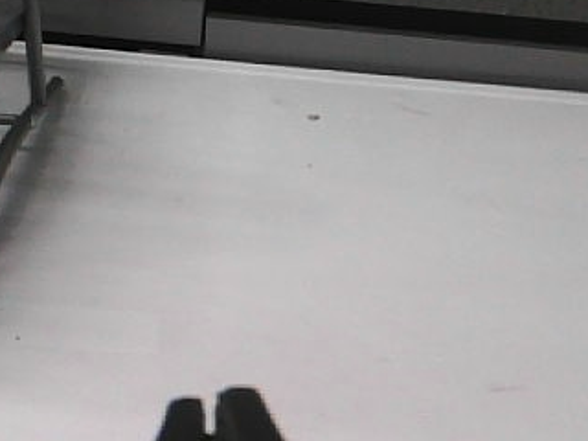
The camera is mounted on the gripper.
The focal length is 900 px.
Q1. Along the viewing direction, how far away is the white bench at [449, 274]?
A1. 18.5 inches

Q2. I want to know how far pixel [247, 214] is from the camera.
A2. 19.5 inches

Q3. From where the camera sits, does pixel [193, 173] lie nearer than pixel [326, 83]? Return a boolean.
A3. true

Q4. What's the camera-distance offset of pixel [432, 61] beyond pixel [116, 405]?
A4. 13.1 inches

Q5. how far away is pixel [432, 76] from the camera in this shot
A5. 27.4 inches

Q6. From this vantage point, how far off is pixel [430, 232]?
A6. 19.9 inches

